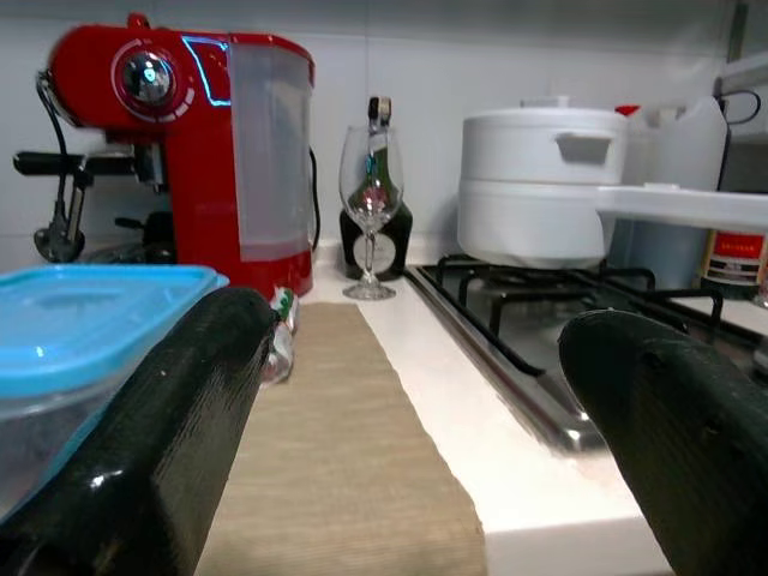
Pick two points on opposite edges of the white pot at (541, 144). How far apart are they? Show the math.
Actual span ≈ 17.2 cm
Endpoints: (463, 143), (625, 147)
Apparent span = sqrt((625 - 463)^2 + (147 - 143)^2) = 162 px
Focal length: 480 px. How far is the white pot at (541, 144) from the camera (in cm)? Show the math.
Distance from the camera = focal length * actual span / apparent span = 480 * 17.2 / 162 = 51.0 cm
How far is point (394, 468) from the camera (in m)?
0.242
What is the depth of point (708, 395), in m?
0.064
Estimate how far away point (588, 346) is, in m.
0.091
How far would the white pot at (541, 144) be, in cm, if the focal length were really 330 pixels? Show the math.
Distance from the camera = focal length * actual span / apparent span = 330 * 17.2 / 162 = 35.0 cm
